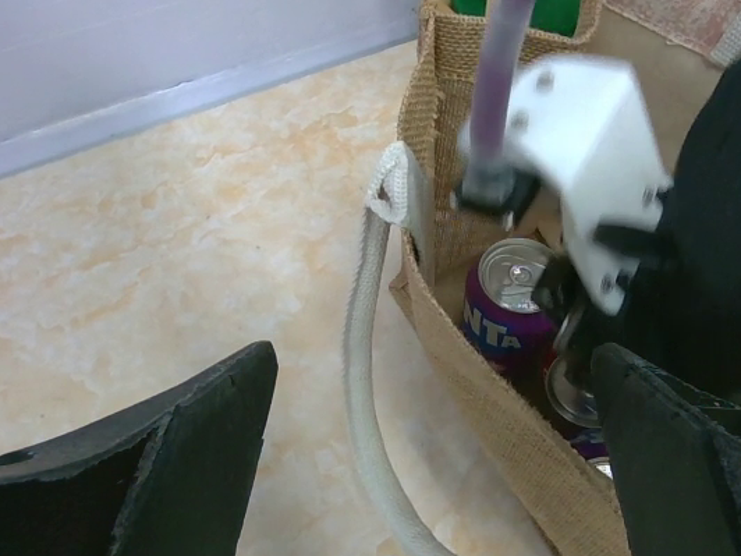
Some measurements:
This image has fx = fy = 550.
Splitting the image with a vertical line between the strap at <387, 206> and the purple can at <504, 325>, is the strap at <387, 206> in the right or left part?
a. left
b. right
a
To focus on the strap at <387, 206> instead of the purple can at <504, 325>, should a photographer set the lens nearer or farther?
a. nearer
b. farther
a
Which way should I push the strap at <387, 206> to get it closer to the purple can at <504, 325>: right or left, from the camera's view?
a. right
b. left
a
